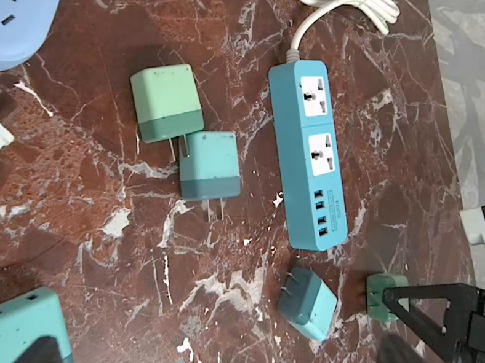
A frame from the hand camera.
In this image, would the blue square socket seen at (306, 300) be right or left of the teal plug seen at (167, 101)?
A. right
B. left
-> A
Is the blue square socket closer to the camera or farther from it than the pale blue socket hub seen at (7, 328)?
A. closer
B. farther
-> B
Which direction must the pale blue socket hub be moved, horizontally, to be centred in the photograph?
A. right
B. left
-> A
